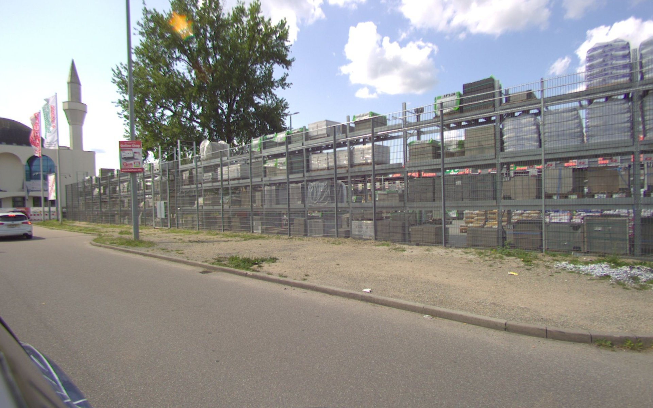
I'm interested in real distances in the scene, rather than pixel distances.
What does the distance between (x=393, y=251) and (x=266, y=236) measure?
22.7 ft

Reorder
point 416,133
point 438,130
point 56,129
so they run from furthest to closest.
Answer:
point 56,129 > point 416,133 > point 438,130

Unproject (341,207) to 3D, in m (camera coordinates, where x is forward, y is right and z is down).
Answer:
(12.38, 0.73, 0.18)

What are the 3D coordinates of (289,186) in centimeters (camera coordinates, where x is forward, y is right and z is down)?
(1409, -132, -64)

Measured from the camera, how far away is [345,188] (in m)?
12.0

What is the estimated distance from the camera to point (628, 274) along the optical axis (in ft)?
18.0

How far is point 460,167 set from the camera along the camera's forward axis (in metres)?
10.9

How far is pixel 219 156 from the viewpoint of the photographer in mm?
17167

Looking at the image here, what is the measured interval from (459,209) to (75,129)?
7169 cm

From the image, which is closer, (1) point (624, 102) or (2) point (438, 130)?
(1) point (624, 102)

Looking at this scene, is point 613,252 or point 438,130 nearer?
point 613,252

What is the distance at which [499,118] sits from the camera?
9.19m

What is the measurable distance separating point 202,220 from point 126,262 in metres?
9.14

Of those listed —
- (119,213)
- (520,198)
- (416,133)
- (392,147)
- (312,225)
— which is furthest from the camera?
(119,213)

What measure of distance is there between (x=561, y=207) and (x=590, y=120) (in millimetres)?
2057

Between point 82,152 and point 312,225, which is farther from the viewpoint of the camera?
point 82,152

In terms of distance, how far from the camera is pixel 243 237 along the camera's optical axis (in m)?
14.8

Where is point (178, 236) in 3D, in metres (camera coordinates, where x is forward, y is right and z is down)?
(16.19, -6.85, 1.57)

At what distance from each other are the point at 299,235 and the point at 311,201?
172cm

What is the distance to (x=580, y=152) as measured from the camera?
799cm

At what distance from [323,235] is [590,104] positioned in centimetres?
891

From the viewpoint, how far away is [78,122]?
61.2m

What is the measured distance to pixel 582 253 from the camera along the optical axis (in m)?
7.81
